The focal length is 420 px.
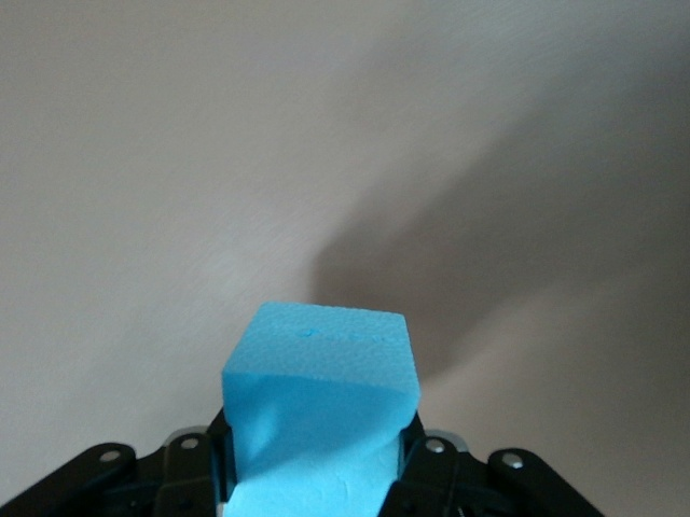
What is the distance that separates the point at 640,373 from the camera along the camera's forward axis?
20.4 cm

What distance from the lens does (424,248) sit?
20.0 centimetres

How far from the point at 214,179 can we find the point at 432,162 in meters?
0.104

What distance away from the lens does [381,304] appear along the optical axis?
0.208m

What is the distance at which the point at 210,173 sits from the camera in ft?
0.659

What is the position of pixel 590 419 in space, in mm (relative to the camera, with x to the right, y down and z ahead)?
(124, 80, 212)

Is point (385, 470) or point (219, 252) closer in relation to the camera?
point (385, 470)

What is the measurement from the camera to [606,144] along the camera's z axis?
0.594ft

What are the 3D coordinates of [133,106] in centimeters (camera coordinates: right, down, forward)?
(-10.2, -7.5, 19.7)

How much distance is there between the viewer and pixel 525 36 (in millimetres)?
174

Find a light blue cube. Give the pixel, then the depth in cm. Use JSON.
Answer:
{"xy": [320, 416], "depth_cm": 11.8}

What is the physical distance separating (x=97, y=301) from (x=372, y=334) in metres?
0.163

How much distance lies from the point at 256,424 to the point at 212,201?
12.1cm

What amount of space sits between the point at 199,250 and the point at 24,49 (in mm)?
123

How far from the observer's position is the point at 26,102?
201 mm

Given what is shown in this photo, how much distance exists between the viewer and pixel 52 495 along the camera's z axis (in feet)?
0.299

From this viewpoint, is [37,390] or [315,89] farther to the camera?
[37,390]
